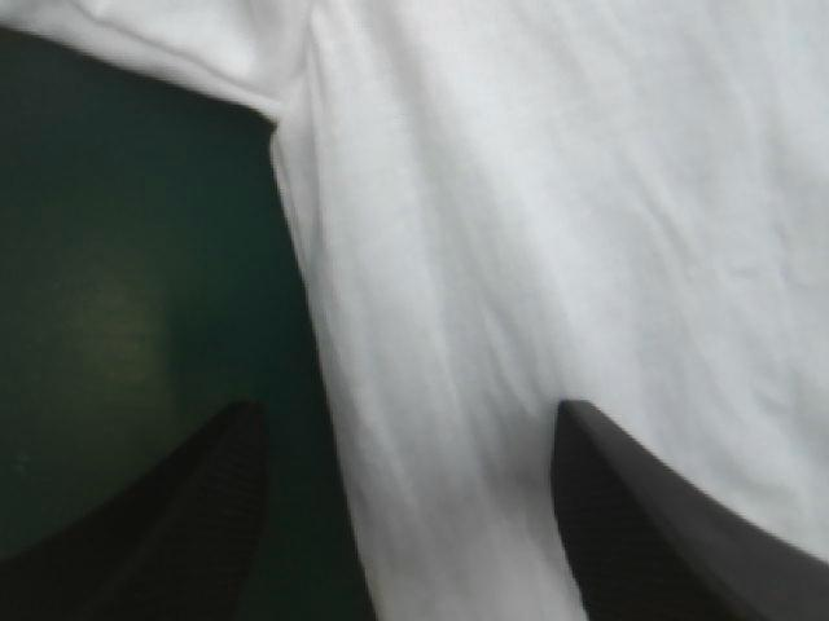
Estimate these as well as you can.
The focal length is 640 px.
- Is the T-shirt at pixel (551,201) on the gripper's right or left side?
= right
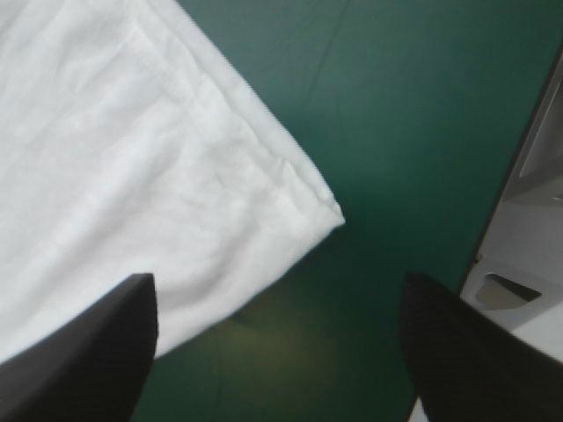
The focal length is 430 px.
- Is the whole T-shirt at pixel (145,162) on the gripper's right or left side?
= left
